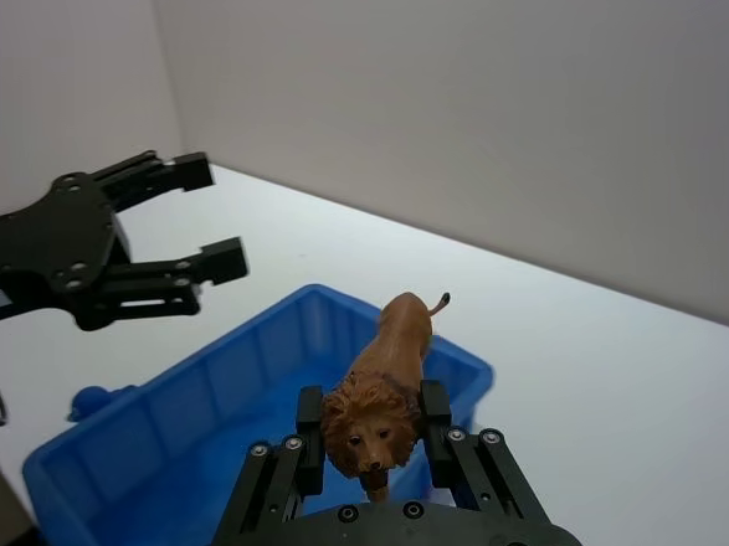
* **pixel (498,97) distance from viewpoint:** 51 cm
* **pixel (316,223) observed depth:** 67 cm
* **depth reading for pixel (97,345):** 47 cm
* **3D dist pixel (518,241) to pixel (316,223):** 27 cm
